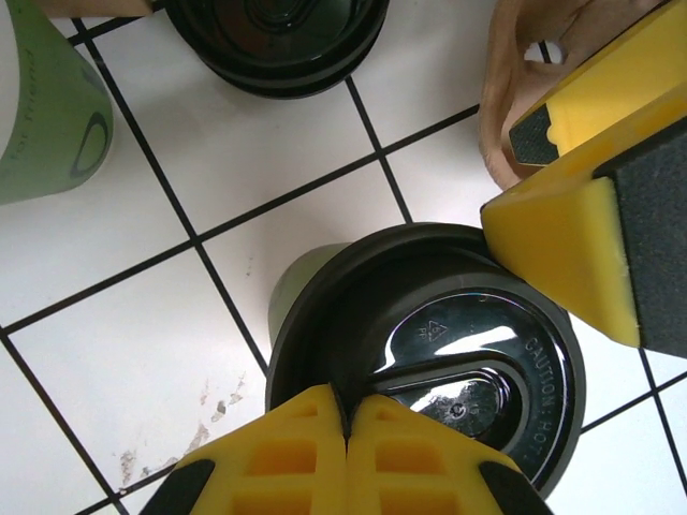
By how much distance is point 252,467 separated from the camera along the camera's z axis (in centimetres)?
6.6

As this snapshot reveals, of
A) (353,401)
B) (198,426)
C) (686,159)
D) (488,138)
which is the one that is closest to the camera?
(686,159)

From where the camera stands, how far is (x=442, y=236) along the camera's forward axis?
104 mm

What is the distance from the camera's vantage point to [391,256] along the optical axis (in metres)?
0.102

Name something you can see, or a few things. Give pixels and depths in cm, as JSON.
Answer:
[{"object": "black lid", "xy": [450, 355], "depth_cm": 9.8}]

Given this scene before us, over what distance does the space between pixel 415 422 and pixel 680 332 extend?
0.048 m

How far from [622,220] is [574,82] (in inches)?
3.82

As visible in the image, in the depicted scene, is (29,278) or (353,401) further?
(29,278)

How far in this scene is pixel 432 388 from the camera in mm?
99

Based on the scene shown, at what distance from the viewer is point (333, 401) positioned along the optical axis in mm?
84

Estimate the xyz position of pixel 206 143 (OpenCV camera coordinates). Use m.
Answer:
(-0.063, -0.055, 0.198)

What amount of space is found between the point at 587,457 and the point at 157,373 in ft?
0.844

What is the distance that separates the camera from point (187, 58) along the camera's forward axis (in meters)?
0.191

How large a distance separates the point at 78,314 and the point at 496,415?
190 millimetres

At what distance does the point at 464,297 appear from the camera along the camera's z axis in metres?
0.096

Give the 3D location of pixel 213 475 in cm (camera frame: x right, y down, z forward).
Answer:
(-1.9, 3.1, 6.1)

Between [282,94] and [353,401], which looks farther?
[282,94]

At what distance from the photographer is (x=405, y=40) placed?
0.669ft
